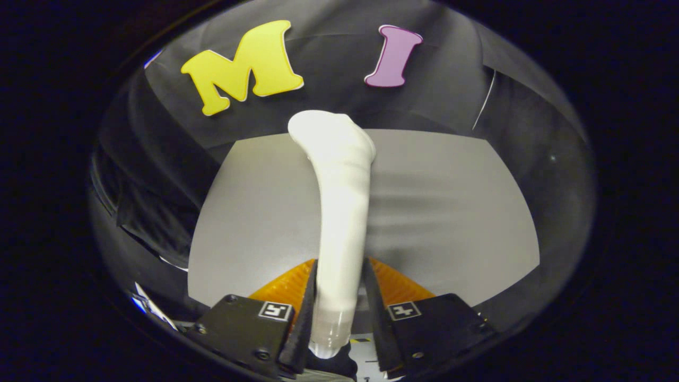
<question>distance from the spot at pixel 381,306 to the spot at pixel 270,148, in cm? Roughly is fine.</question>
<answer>27 cm</answer>
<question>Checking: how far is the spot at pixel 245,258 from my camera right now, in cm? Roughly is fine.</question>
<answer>15 cm</answer>
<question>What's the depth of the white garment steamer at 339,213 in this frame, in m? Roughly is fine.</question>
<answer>0.14 m</answer>
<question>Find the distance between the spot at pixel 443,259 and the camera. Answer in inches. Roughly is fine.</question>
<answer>6 in</answer>
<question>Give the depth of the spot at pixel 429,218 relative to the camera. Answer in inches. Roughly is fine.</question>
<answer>7 in</answer>
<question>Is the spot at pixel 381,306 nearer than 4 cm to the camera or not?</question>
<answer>no</answer>
